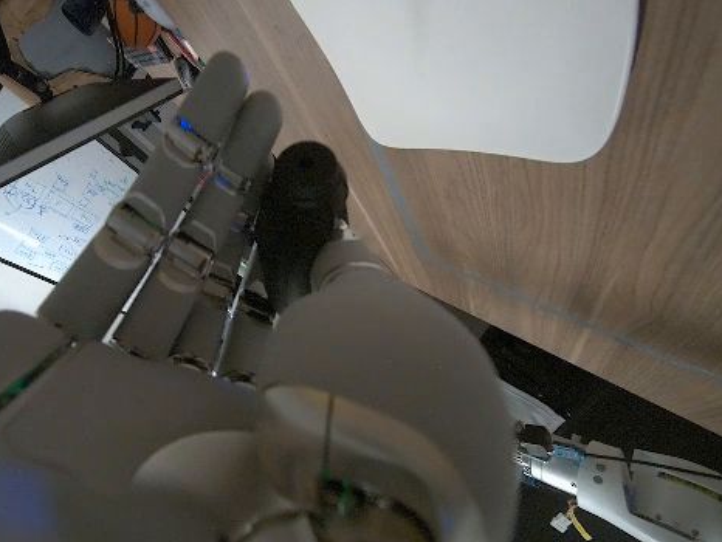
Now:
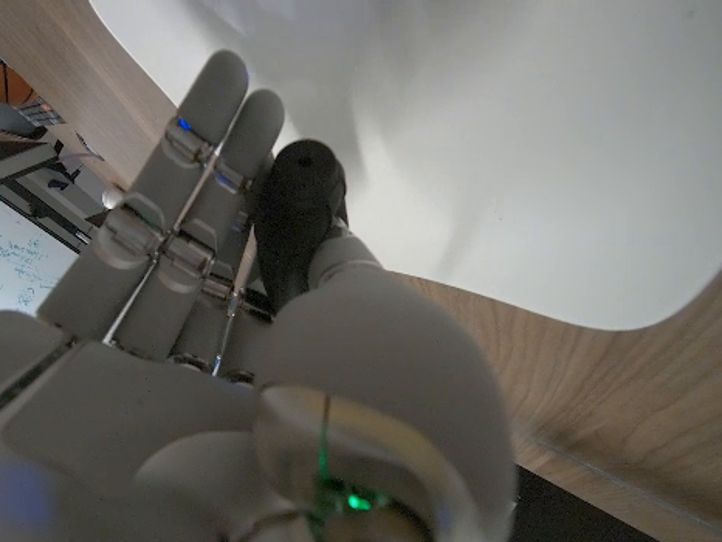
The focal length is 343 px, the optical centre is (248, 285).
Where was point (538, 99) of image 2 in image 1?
[526, 23]
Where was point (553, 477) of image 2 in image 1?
[593, 364]
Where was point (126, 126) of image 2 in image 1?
[257, 57]
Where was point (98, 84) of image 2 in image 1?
[245, 26]
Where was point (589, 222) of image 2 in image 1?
[559, 88]
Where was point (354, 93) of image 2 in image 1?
[434, 24]
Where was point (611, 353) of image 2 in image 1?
[606, 200]
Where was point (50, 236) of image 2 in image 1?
[135, 172]
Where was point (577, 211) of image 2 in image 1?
[553, 83]
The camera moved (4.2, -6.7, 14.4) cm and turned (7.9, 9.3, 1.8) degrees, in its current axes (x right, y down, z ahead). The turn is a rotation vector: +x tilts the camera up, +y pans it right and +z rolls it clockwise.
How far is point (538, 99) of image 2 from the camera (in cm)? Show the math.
In image 1: (526, 23)
Lens distortion: small, but non-square pixels can throw off triangulation
Depth ≈ 9.2 cm
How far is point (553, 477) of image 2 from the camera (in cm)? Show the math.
In image 1: (593, 364)
Lens distortion: small, but non-square pixels can throw off triangulation
Depth ≈ 50.0 cm
